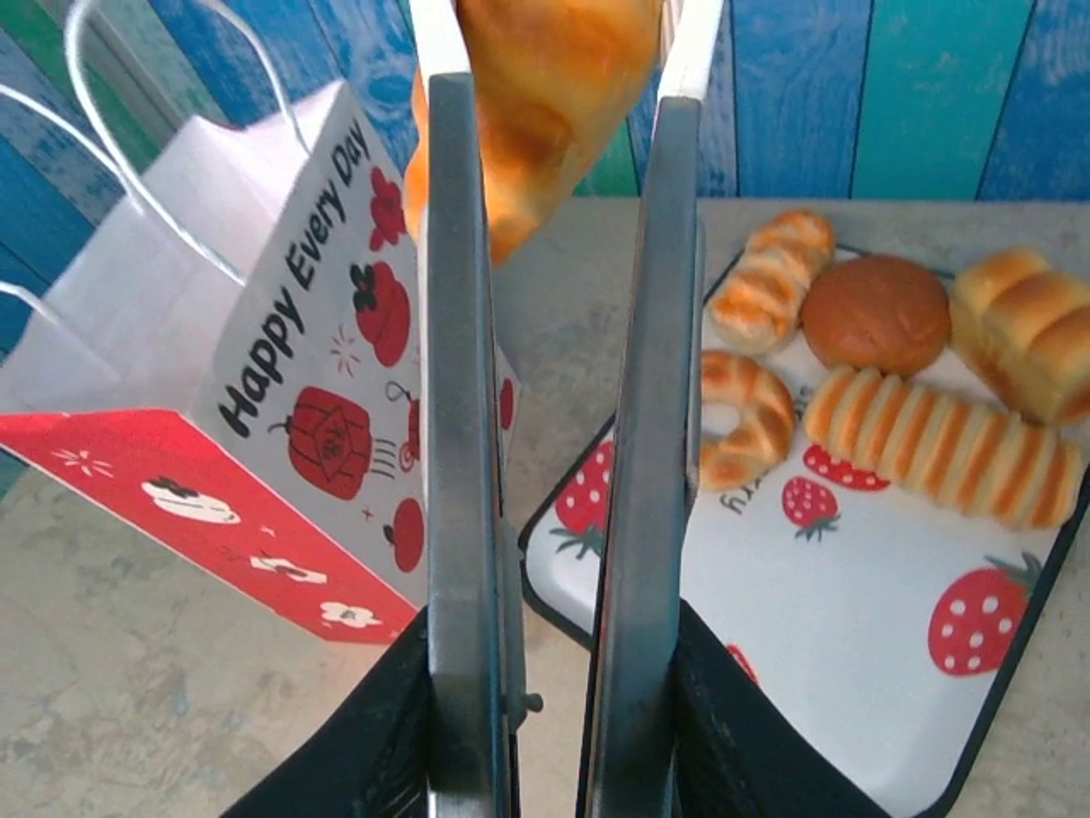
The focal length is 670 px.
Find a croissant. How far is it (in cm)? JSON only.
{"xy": [951, 450], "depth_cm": 37.1}
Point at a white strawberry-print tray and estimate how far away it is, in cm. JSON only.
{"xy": [879, 612], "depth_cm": 36.9}
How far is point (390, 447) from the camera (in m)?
0.34
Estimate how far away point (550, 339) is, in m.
0.56
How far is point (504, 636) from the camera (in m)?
0.08
